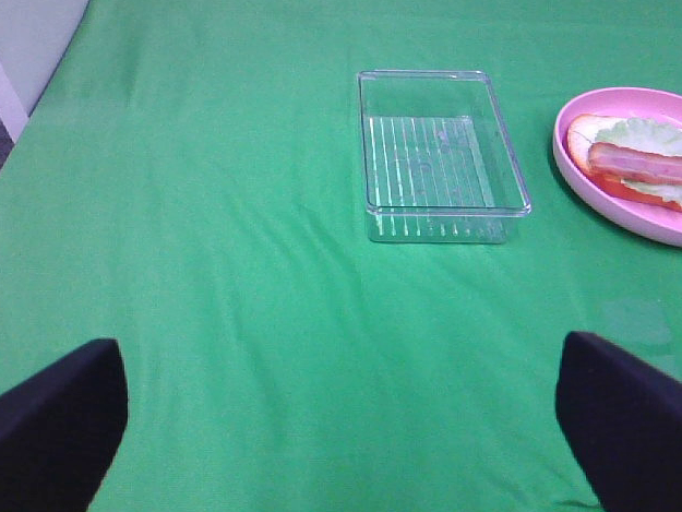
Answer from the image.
[INFO] the surface at <510, 415> vs the surface at <94, 139> farther: The surface at <94, 139>
[INFO] measured distance the surface at <180, 272> to the tray @ <435, 158>: 10.6 in
[INFO] nearest pick (the surface at <180, 272>, the tray @ <435, 158>): The surface at <180, 272>
[INFO] farther from lens, the surface at <186, 478> or the surface at <222, 134>: The surface at <222, 134>
[INFO] closer: the surface at <134, 106> or the surface at <564, 294>: The surface at <564, 294>
[INFO] spatial distance the surface at <510, 415> to the surface at <222, 134>: 14.6 in
[INFO] true distance the surface at <564, 294> to the surface at <94, 139>: 18.0 in
